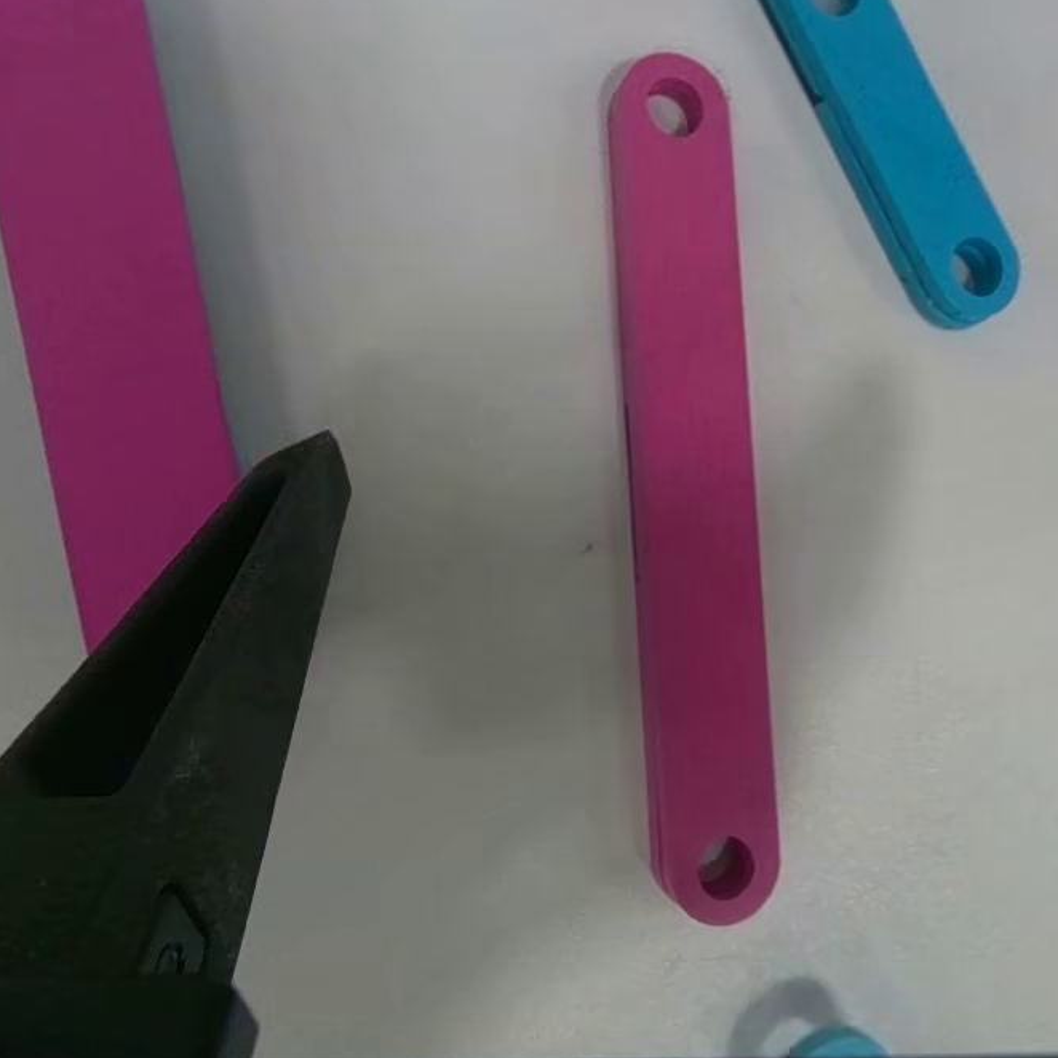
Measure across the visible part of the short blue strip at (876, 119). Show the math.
Real size: about 1.9 cm
Edge pixels: (830, 143), (934, 90)
Size in the image = sqrt((934 - 830)^2 + (143 - 90)^2) = 117 px
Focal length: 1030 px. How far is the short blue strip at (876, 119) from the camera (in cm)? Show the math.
Distance = focal length * real size / size in the image = 1030 * 1.9 / 117 = 16.7 cm
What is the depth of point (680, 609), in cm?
14.8
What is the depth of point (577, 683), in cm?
14.9
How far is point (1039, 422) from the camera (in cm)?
18.0
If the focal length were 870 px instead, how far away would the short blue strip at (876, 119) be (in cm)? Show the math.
Distance = focal length * real size / size in the image = 870 * 1.9 / 117 = 14.1 cm
